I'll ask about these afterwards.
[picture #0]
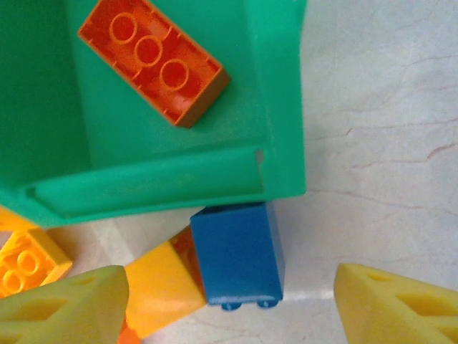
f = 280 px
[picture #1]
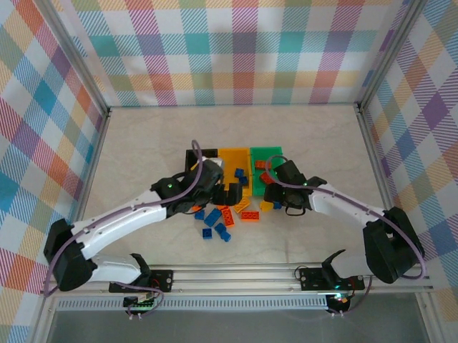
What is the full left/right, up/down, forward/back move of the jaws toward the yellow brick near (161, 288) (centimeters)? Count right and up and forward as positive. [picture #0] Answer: (-2.9, -2.5, +1.8)
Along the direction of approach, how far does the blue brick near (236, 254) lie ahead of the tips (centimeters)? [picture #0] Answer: 1.8
